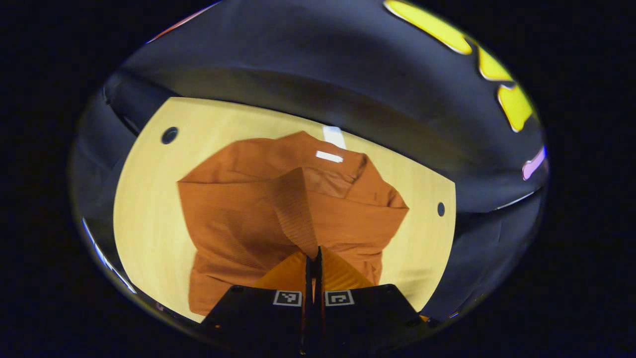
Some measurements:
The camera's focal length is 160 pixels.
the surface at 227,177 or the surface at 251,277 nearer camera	surface at 251,277
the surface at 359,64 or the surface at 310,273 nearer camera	surface at 310,273
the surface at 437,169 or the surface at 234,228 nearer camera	surface at 234,228
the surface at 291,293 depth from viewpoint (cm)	6.2
